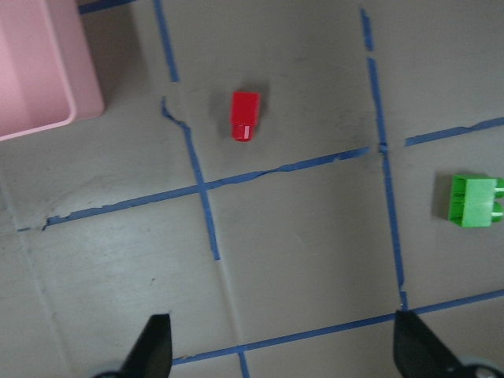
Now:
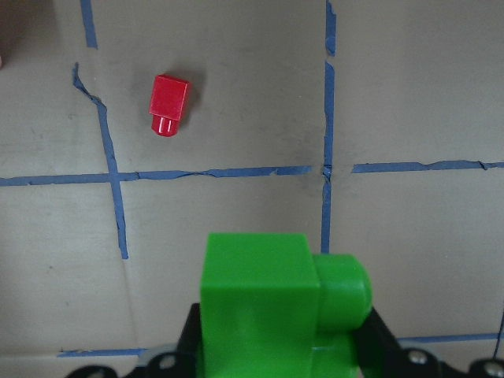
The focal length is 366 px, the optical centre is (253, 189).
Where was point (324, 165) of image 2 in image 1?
[380, 144]
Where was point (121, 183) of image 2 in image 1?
[208, 191]
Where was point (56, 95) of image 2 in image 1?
[148, 125]
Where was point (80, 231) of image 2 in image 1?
[177, 241]
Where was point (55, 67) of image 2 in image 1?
[145, 102]
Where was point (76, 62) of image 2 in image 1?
[163, 96]
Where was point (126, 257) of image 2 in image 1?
[218, 258]
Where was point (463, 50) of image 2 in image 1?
[479, 26]
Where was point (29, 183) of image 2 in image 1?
[131, 206]
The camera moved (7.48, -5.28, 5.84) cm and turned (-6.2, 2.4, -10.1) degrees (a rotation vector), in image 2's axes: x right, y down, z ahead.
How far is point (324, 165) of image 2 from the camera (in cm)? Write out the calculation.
In image 1: (380, 144)
Lens distortion: small
Without the rotation = (380, 144) rotated by (6.2, -2.4, 10.1) degrees = (374, 126)
Shift in x = 374 - 324 = 50 px
Pixels from centre = 374 - 253 = 121 px
Depth = (focal length * move right - pixels from centre * move ahead) / shift = (366 * 7.48 - 121 * 5.84) / 50 = (2737.68 - 706.64) / 50 = 2031.04 / 50 = 40.6 cm
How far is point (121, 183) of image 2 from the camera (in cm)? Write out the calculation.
In image 1: (208, 191)
Lens distortion: small
Without the rotation = (208, 191) rotated by (6.2, -2.4, 10.1) degrees = (196, 142)
Shift in x = 196 - 121 = 75 px
Pixels from centre = 196 - 253 = -57 px
Depth = (focal length * move right - pixels from centre * move ahead) / shift = (366 * 7.48 - (-57) * 5.84) / 75 = (2737.68 - (-332.88)) / 75 = 3070.56 / 75 = 40.9 cm
